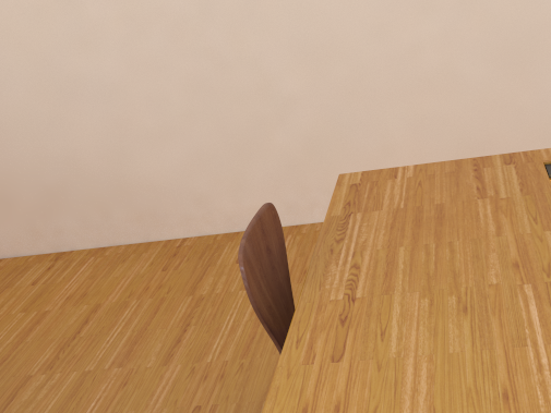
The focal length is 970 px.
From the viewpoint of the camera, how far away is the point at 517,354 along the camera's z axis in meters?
1.48

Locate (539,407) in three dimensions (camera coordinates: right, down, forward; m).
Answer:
(0.36, 0.28, 1.32)

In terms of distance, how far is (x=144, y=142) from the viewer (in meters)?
4.17

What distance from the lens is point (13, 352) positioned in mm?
3379

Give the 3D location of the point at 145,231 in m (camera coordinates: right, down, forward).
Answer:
(-0.58, 0.11, 4.30)

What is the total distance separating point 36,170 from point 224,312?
1.36m

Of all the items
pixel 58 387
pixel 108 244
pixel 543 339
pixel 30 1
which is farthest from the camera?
pixel 108 244

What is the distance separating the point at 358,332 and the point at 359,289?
19 cm

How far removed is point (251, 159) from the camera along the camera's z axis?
4119 mm

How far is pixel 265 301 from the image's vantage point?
1959mm

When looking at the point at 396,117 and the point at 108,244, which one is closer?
the point at 396,117

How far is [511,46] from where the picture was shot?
12.5ft

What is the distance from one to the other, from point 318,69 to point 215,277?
0.95 metres

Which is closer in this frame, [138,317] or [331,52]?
[138,317]

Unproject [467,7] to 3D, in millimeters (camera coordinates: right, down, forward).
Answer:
(746, -776, 3782)

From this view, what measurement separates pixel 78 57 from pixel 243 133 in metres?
0.77

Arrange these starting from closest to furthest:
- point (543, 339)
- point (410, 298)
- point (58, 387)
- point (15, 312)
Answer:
point (543, 339)
point (410, 298)
point (58, 387)
point (15, 312)

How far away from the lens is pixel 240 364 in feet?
9.77

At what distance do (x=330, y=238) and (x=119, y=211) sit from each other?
2.31 m

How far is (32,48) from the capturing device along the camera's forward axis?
411 cm

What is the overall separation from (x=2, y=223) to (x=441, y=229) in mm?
2834

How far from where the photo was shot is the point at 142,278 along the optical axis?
152 inches

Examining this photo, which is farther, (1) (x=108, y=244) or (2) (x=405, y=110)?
(1) (x=108, y=244)
